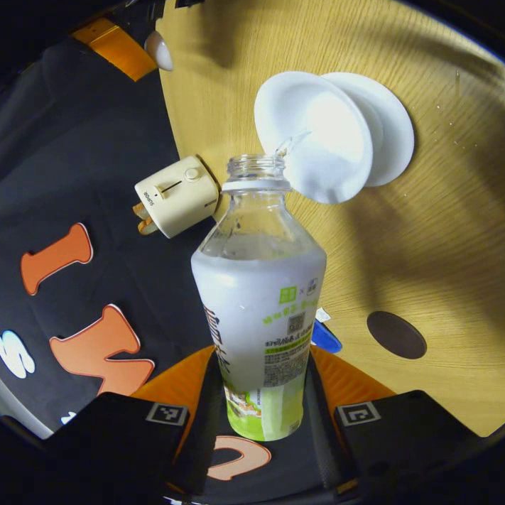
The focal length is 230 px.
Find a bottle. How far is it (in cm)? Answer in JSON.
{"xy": [259, 258], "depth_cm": 8.0}
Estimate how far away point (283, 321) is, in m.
0.083
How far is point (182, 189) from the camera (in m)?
0.437
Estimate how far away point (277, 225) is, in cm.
9.0
